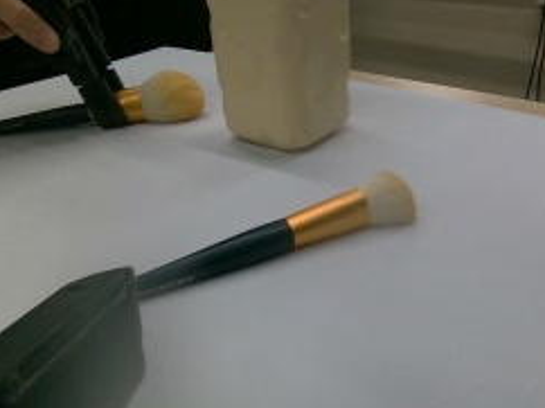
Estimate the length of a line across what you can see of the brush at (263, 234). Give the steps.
Physical span: about 12.9 cm
Edge pixels: (177, 260), (411, 192)
Span in the image = sqrt((411 - 177)^2 + (260 - 192)^2) = 244 px
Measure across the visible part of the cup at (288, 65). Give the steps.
Physical span: about 9.7 cm
Edge pixels: (217, 68), (350, 63)
Span in the image = sqrt((350 - 217)^2 + (68 - 63)^2) = 133 px
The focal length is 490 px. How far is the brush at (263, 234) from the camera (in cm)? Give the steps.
Distance from the camera = focal length * physical span / span in the image = 490 * 12.9 / 244 = 25.9 cm
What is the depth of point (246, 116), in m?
0.363
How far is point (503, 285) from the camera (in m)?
0.235
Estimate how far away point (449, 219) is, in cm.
28.4
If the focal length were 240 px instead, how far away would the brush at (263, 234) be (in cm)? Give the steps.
Distance from the camera = focal length * physical span / span in the image = 240 * 12.9 / 244 = 12.7 cm
